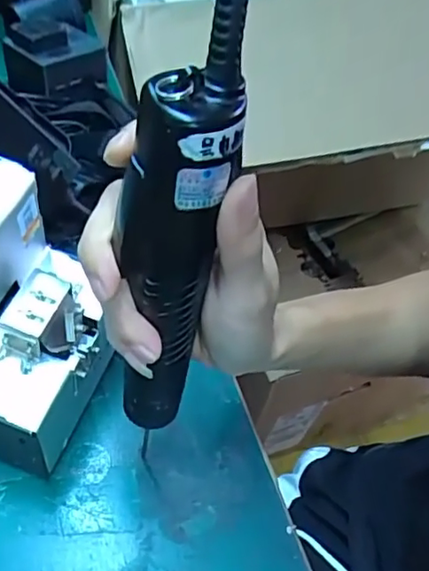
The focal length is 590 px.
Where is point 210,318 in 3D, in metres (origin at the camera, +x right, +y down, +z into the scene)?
(-0.002, 0.017, 0.275)

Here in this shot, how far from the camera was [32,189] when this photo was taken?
34.3 centimetres

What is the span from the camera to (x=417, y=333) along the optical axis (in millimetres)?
417

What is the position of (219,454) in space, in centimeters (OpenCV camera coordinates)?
(0.3, 12.0, 40.3)

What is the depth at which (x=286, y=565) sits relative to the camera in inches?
14.18

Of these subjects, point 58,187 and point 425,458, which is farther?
point 425,458

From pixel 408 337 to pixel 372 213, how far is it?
713 mm

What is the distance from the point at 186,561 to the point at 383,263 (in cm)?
77.3

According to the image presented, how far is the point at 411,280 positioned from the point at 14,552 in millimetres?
334

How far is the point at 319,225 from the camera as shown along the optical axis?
1.084 metres

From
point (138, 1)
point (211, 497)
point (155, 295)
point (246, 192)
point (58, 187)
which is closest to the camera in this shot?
point (246, 192)

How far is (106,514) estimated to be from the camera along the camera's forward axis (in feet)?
1.201

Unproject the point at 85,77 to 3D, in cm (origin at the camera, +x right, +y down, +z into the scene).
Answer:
(-12.1, -18.7, 57.1)

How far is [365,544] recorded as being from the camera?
0.502 m

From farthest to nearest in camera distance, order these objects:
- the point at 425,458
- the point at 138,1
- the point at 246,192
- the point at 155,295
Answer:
1. the point at 138,1
2. the point at 425,458
3. the point at 155,295
4. the point at 246,192

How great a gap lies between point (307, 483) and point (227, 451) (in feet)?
0.718

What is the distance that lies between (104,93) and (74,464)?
35.2 centimetres

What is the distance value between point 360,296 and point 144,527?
0.210 m

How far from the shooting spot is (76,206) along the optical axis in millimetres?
480

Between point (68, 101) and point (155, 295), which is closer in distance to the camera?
point (155, 295)

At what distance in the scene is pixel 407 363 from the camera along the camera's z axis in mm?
416

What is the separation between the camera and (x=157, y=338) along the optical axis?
272 millimetres
